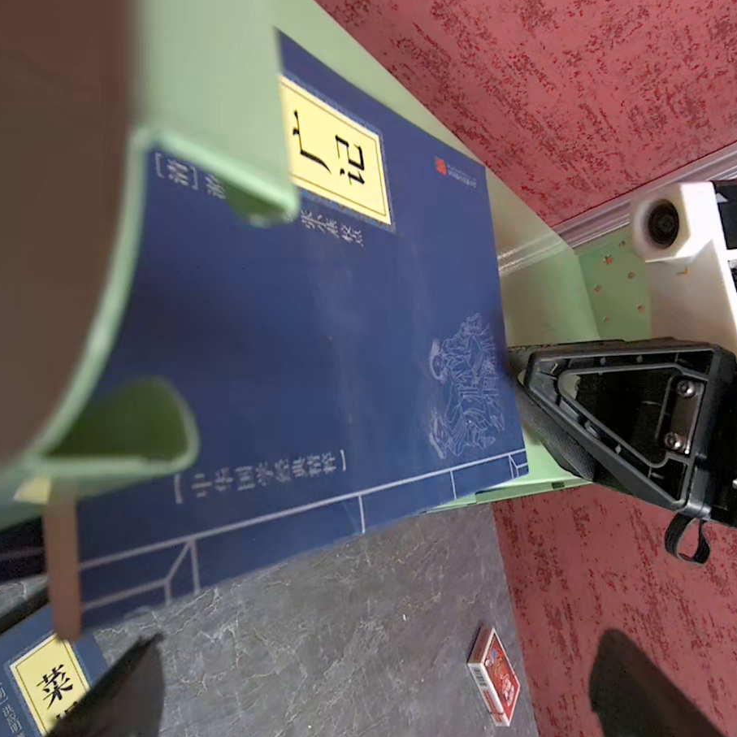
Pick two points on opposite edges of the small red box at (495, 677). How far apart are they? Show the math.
Actual size ≈ 9.7 cm
Edges: (477, 640), (512, 711)
Size in the image = √((512 − 477)² + (711 − 640)²) = 79 px
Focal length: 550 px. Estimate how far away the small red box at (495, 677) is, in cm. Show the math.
Depth = focal length × actual size ÷ size in the image = 550 × 9.7 ÷ 79 = 67.5 cm
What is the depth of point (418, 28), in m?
0.468
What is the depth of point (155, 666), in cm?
9.3
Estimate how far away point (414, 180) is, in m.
0.196
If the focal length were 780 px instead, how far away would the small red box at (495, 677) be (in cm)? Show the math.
Depth = focal length × actual size ÷ size in the image = 780 × 9.7 ÷ 79 = 95.8 cm
